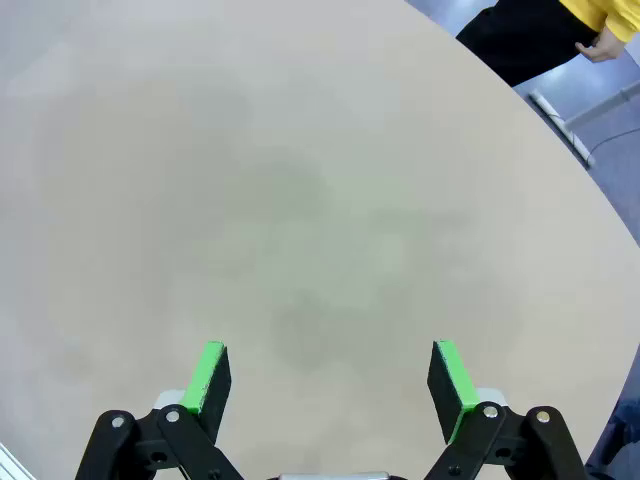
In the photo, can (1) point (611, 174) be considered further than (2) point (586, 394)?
Yes

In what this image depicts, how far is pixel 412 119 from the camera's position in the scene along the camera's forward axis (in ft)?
0.957

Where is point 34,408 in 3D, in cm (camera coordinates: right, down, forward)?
(-23.7, 13.5, 20.9)

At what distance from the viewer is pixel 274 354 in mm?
250

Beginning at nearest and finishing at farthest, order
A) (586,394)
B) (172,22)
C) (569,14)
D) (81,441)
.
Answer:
(81,441)
(172,22)
(586,394)
(569,14)

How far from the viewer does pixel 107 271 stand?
0.236 metres

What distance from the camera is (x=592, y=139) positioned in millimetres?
1423

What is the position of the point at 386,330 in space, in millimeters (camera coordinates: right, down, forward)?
(48, 64, 266)

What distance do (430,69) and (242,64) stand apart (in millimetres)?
171

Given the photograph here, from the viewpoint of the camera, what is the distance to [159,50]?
262 mm

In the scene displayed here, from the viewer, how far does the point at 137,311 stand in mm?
237

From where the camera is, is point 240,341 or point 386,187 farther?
point 386,187

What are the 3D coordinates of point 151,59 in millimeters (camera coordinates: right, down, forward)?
(-146, -159, 260)

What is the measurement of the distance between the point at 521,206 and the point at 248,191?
0.242m

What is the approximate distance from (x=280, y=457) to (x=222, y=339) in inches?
3.97

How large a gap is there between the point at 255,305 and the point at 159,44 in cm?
23.8

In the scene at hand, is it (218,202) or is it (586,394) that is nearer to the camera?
(218,202)

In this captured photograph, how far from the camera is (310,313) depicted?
25.8 cm

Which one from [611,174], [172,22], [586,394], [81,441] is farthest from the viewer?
[611,174]

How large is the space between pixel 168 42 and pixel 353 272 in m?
0.252

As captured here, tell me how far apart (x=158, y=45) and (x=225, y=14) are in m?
0.067

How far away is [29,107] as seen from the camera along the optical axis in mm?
236

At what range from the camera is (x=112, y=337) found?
23.1 centimetres
